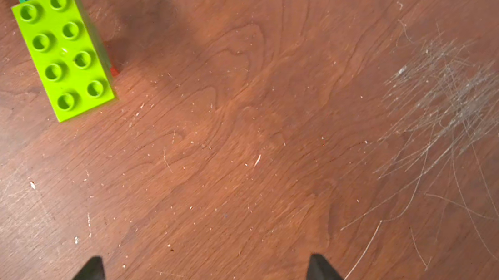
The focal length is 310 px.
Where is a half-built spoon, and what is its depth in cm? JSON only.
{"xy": [63, 54], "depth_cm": 16.5}
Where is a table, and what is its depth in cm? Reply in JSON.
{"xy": [259, 139], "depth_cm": 29.5}
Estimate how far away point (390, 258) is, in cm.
30.9
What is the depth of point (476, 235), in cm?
32.6
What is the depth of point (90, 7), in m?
0.279
